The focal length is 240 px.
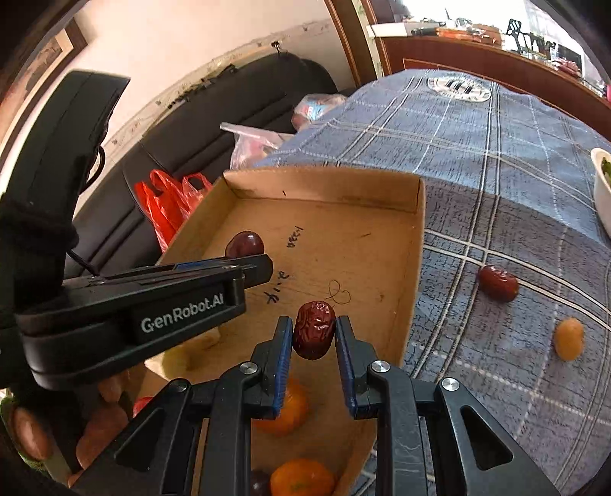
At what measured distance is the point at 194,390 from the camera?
66mm

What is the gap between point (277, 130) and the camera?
86.4 centimetres

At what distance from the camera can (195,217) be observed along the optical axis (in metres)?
0.212

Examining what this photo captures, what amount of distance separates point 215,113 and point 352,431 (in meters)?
1.071

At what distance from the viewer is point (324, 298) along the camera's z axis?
158 mm

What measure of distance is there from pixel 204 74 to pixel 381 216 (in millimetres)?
1213

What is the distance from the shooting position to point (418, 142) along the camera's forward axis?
0.225 meters

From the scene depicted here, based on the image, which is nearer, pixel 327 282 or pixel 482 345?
pixel 482 345

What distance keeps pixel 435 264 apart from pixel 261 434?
16.2 centimetres

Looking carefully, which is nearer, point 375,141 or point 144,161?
point 375,141

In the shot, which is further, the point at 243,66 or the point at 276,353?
the point at 243,66

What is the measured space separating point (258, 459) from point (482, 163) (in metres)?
0.318

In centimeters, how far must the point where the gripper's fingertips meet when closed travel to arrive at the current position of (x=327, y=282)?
4.3

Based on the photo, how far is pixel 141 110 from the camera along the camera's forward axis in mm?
727

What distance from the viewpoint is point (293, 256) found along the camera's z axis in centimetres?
18.5

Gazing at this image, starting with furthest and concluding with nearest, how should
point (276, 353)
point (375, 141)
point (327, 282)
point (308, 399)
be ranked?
point (375, 141), point (327, 282), point (308, 399), point (276, 353)

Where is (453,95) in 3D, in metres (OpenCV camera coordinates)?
(0.236, -0.278, 0.261)

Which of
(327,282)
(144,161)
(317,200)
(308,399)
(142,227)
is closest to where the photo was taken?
(308,399)

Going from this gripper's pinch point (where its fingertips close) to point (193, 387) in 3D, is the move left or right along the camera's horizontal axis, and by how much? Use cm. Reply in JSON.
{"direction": "left", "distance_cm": 4.3}

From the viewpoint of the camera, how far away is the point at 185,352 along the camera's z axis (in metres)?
0.157

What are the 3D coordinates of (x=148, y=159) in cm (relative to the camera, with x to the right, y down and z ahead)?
(-67.7, -43.1, 73.6)

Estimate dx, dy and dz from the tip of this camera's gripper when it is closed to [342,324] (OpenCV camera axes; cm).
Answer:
(1.4, -0.7, -2.1)

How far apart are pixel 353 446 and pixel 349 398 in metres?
0.064

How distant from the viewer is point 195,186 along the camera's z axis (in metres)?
0.674

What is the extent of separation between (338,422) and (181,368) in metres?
0.123

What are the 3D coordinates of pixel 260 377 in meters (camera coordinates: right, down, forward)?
(-0.018, 0.041, 0.075)

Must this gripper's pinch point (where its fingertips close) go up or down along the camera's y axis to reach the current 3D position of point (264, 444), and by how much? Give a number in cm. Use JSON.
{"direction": "down", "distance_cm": 7.8}
